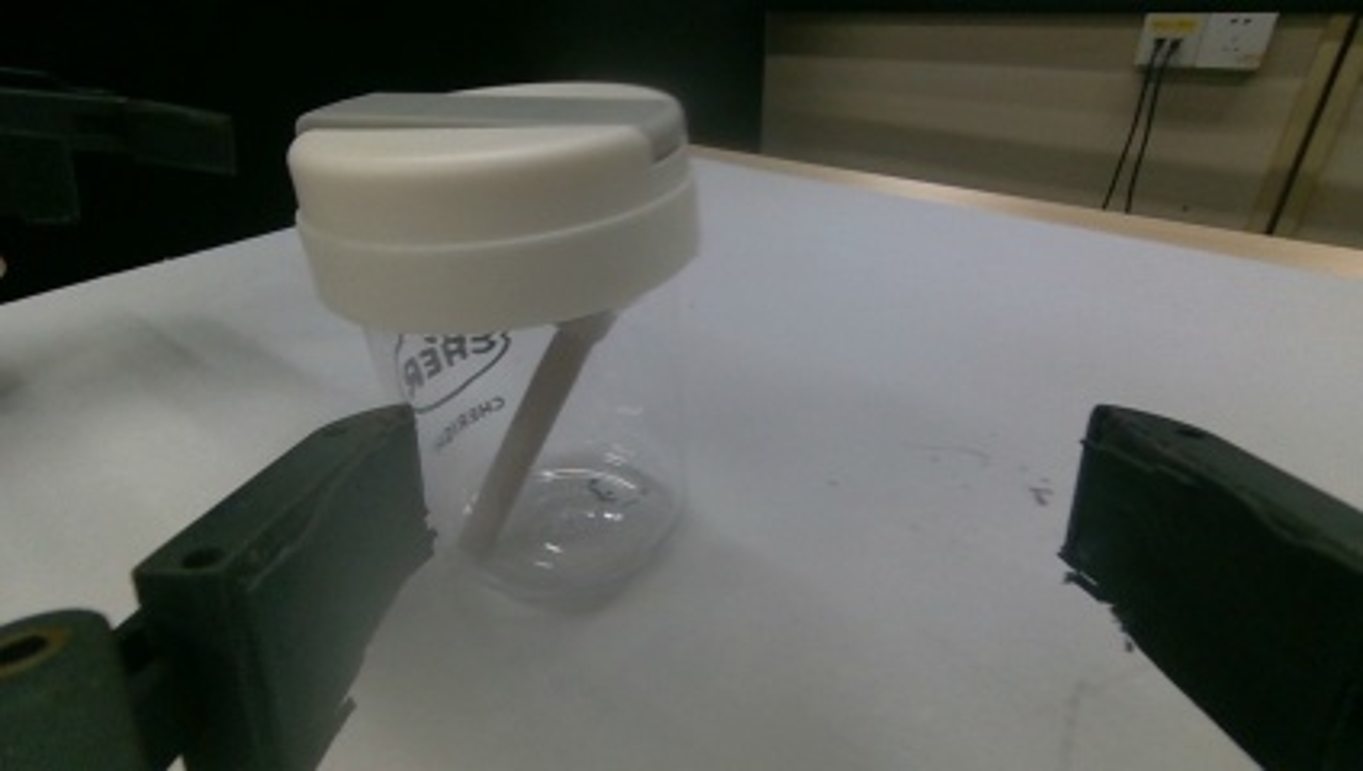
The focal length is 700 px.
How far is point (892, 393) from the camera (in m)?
0.26
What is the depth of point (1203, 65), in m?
1.14
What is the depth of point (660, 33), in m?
1.09
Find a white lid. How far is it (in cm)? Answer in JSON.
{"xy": [499, 207], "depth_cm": 11.9}
